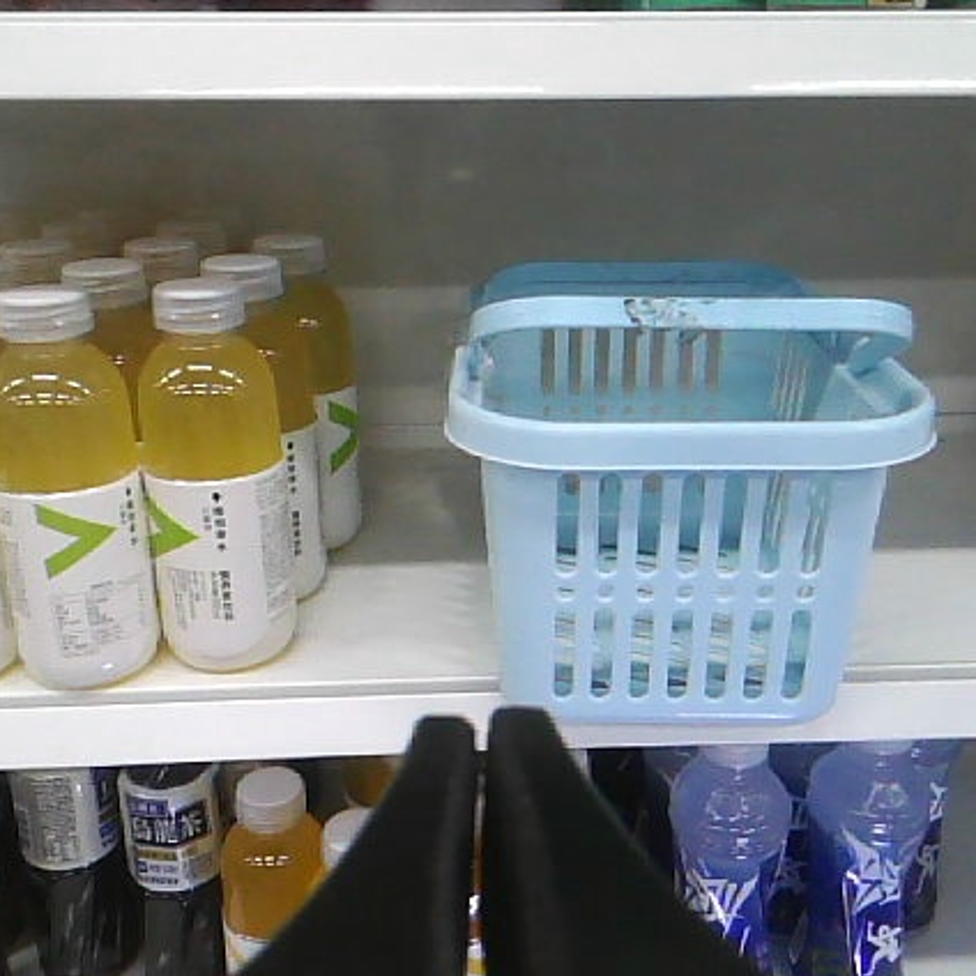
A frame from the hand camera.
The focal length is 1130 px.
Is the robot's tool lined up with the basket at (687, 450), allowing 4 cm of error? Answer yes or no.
No
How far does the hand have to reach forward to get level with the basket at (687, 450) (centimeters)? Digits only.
30.6
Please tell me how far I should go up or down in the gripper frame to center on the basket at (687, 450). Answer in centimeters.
down 6.6
